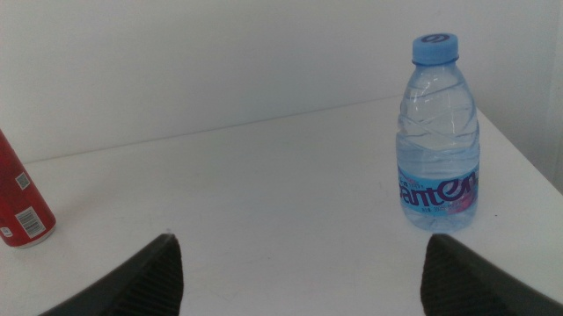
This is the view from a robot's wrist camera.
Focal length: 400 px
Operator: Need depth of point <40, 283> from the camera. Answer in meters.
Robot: around 0.398 m
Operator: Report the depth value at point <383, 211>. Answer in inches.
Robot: around 15.4 in
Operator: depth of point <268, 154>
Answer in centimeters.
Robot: around 53.8 cm
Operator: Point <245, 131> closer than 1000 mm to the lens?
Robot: yes
